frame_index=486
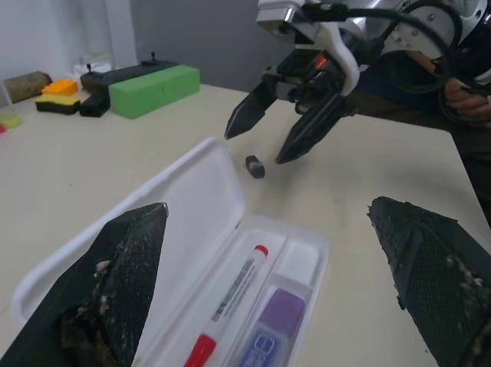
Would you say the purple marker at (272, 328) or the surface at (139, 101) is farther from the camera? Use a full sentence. Given the purple marker at (272, 328) and the surface at (139, 101), the farther one from the lens is the surface at (139, 101).
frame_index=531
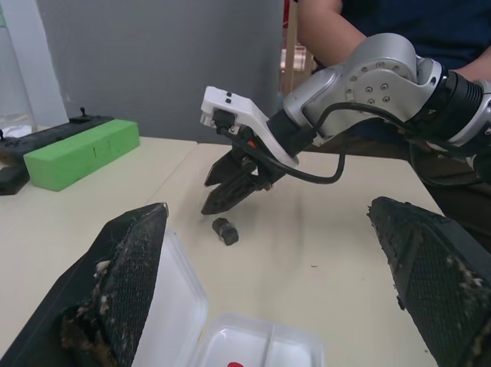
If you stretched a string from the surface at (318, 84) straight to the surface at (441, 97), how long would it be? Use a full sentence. The distance from the surface at (318, 84) to the surface at (441, 97) is 0.101 m.
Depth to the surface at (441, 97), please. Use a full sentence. The z-distance from the camera to the surface at (441, 97) is 0.246 m.
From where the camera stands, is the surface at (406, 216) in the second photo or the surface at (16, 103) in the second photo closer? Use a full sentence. From the camera's viewpoint, the closer of the surface at (406, 216) in the second photo and the surface at (16, 103) in the second photo is the surface at (406, 216) in the second photo.
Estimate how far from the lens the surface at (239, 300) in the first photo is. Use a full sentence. The range from the camera to the surface at (239, 300) in the first photo is 0.246 m.
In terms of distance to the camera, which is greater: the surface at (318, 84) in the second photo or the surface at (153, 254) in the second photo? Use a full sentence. Looking at the surface at (318, 84) in the second photo and the surface at (153, 254) in the second photo, the one further back is the surface at (318, 84) in the second photo.
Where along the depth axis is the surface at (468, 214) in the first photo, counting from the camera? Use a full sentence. The surface at (468, 214) in the first photo appears at a camera distance of 0.356 m.
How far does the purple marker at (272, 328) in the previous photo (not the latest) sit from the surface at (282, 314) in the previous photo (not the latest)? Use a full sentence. The vector from the surface at (282, 314) in the previous photo (not the latest) to the purple marker at (272, 328) in the previous photo (not the latest) has a length of 0.014 m.
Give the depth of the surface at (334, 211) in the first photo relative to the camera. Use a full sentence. The distance between the lens and the surface at (334, 211) in the first photo is 0.347 m.
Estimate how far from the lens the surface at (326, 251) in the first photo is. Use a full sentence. The camera's distance to the surface at (326, 251) in the first photo comes out to 0.286 m.
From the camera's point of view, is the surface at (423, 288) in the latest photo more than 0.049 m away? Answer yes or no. yes
